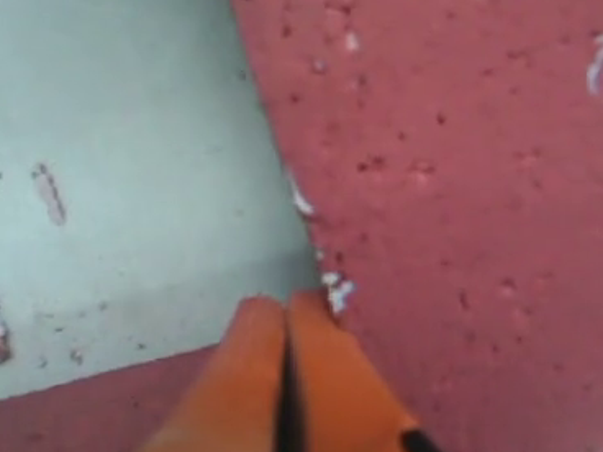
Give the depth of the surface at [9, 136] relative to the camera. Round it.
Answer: 15 cm.
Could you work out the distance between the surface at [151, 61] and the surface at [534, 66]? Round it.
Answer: 7 cm.
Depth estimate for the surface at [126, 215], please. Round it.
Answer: 15 cm.
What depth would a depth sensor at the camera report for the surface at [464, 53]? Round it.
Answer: 11 cm.
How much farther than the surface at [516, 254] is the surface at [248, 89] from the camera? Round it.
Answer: 3 cm.
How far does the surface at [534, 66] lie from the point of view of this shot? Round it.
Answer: 11 cm.
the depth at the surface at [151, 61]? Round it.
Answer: 14 cm.
